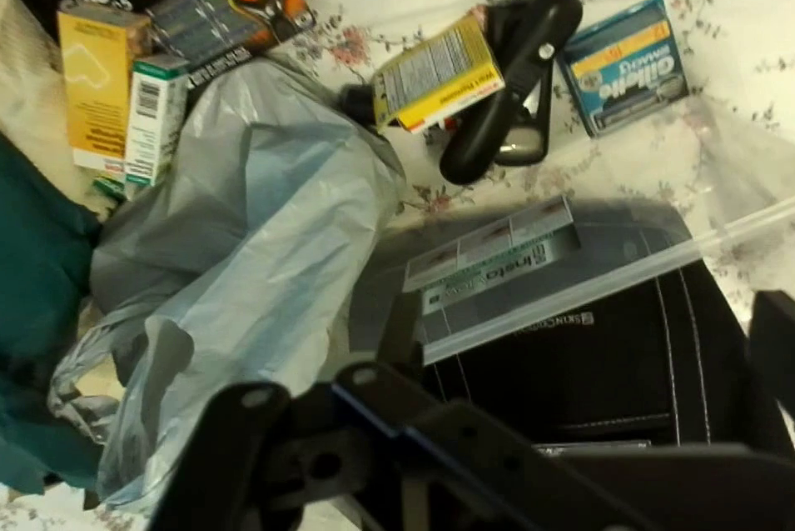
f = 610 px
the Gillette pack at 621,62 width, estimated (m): 0.093
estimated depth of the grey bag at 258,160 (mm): 487
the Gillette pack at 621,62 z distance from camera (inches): 20.0
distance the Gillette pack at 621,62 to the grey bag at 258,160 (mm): 307
